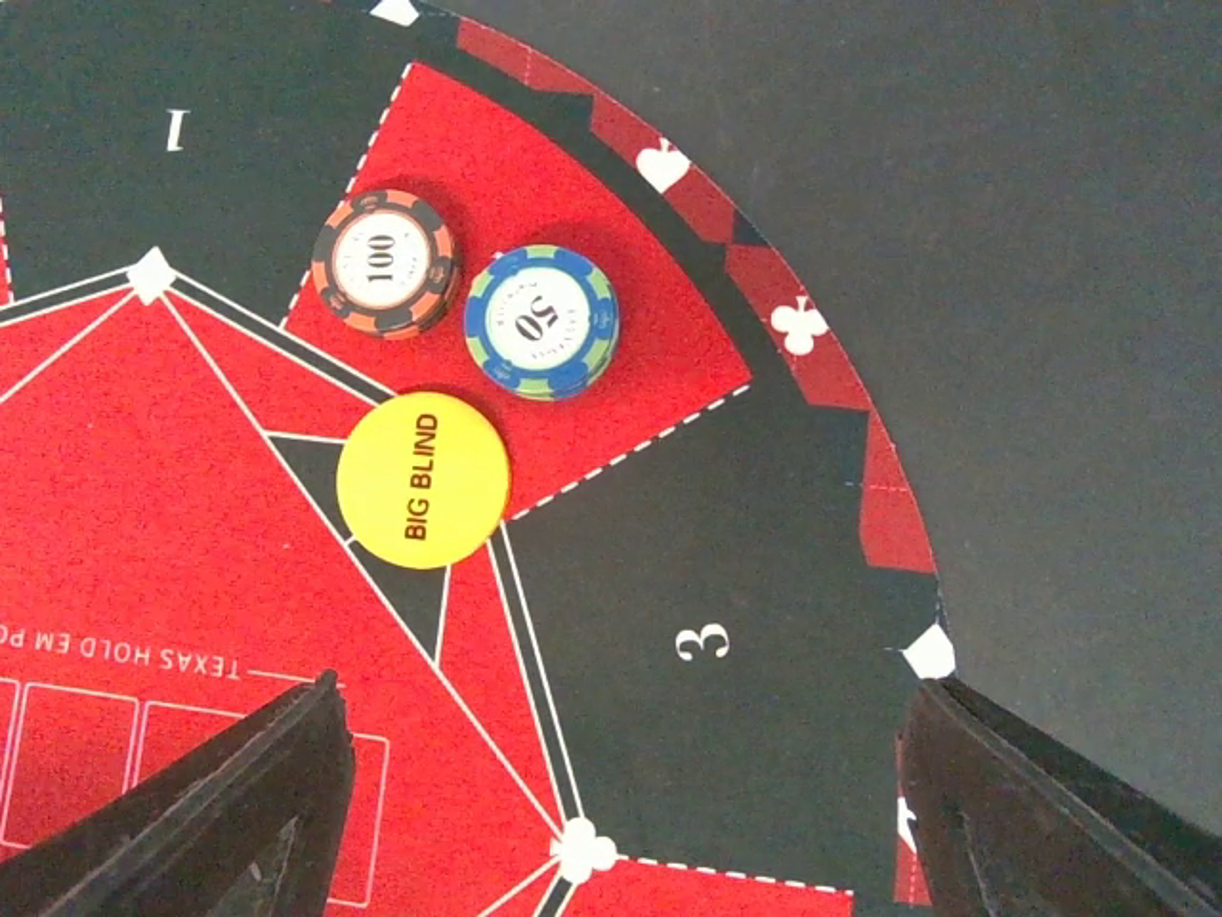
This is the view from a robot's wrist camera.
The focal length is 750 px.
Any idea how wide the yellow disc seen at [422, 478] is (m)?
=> About 0.048 m across.
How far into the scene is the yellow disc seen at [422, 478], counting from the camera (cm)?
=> Looks like 20.4 cm.
